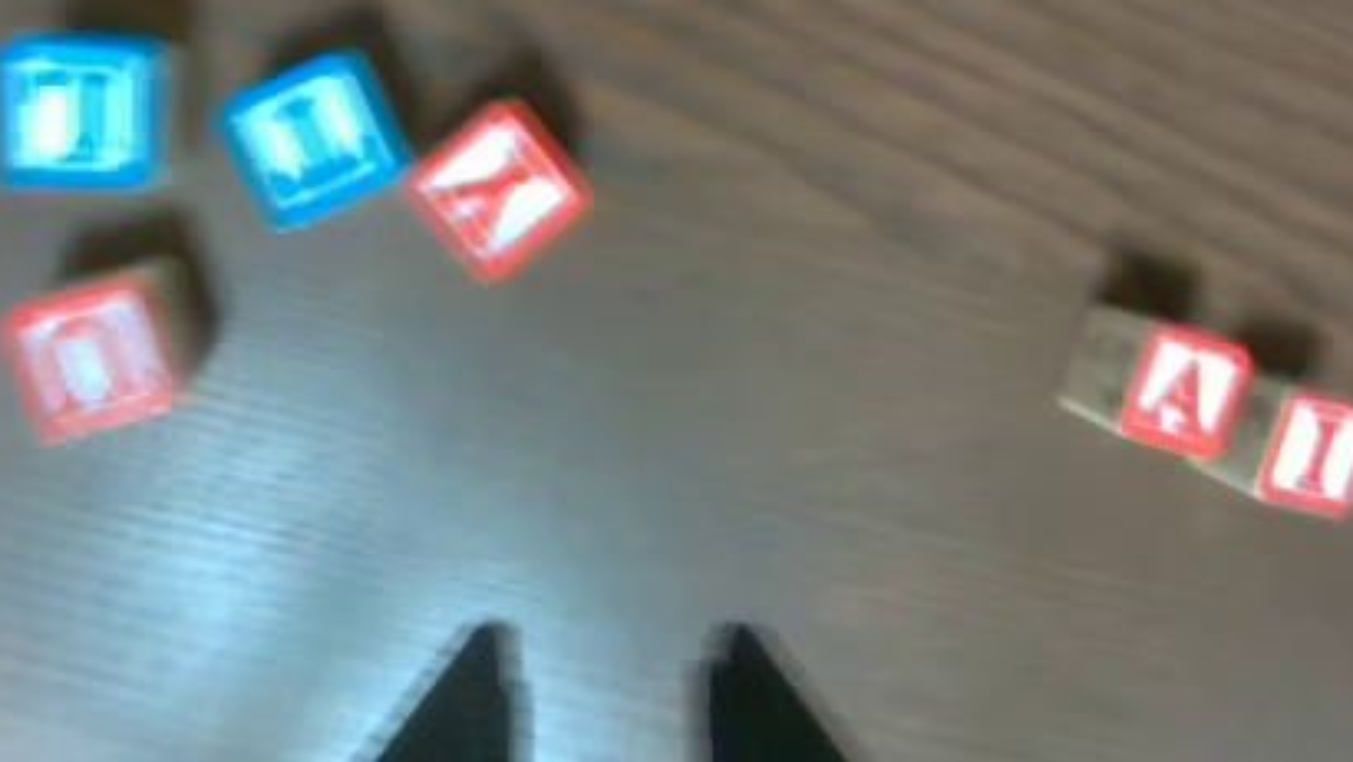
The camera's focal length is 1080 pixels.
What gripper opening do I need for the red-faced cube near column 90, row 334? Answer in a sentence. For the red-faced cube near column 90, row 334, the width is 3.4 cm.
please estimate depth for the red-faced cube near column 90, row 334
Answer in a sentence. The camera depth at the red-faced cube near column 90, row 334 is 23.3 cm.
